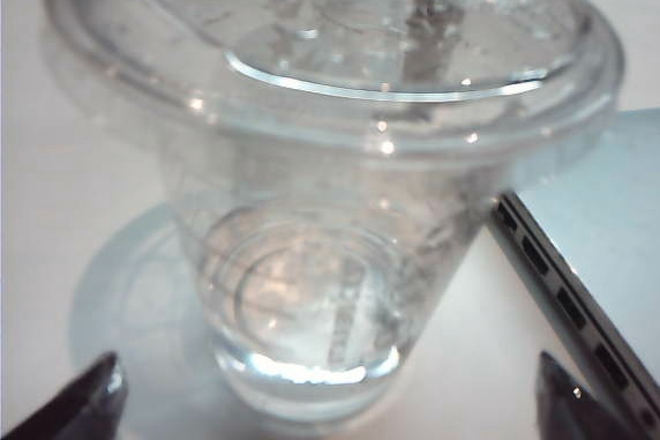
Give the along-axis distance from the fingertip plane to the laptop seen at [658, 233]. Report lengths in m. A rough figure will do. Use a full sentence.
In the pointing direction, the distance still to close between the jaws and the laptop seen at [658, 233] is 0.09m.

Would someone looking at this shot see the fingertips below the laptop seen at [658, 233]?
Yes.

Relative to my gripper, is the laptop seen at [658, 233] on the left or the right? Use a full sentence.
The side of the gripper that the laptop seen at [658, 233] is on is the right.

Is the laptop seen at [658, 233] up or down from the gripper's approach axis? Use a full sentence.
In the gripper's frame, the vertical direction toward the laptop seen at [658, 233] is down.

